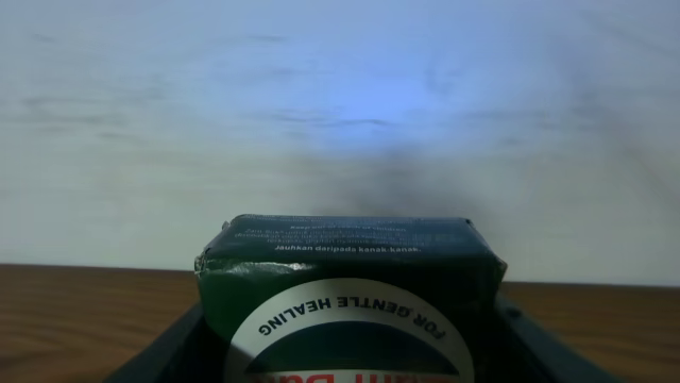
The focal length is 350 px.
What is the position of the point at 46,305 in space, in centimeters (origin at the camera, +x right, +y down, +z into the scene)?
(-22.4, 8.9, 26.3)

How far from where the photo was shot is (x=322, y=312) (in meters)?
0.066

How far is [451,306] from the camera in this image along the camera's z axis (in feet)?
0.214

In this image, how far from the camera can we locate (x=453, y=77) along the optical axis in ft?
0.483

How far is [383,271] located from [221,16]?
0.405 ft

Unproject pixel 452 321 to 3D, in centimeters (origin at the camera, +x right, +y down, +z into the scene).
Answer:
(2.2, 2.5, 6.6)

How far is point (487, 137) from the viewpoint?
0.166 m

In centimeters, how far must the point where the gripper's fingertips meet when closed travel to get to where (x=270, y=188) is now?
11.6

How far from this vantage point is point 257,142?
0.177 meters

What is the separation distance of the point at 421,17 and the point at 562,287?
0.750 feet

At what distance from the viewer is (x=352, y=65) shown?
14.6cm

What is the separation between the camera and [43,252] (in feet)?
0.856

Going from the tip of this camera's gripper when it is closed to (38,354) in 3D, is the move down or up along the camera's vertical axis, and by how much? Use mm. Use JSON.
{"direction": "down", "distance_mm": 79}

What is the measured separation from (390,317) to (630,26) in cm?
14.6

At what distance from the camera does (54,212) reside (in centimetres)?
22.8

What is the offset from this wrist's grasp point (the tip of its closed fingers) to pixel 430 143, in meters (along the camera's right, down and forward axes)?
(0.047, -0.058, 0.075)

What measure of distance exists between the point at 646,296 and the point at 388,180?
0.718 ft

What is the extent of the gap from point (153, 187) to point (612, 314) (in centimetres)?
31.6

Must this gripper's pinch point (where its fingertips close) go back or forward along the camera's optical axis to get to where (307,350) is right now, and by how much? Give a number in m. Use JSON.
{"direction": "back", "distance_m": 0.028}

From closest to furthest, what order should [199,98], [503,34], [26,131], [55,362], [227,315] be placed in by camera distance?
[227,315] → [503,34] → [199,98] → [26,131] → [55,362]

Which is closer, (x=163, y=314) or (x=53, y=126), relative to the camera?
(x=53, y=126)

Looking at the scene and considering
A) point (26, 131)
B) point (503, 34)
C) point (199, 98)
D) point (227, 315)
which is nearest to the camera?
point (227, 315)

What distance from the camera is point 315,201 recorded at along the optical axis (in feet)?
0.666

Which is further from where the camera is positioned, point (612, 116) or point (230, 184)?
point (230, 184)

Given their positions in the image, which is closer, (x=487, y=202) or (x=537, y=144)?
(x=537, y=144)

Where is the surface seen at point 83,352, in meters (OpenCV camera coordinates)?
(-0.175, 0.112, 0.236)

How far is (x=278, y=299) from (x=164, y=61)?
0.432 feet
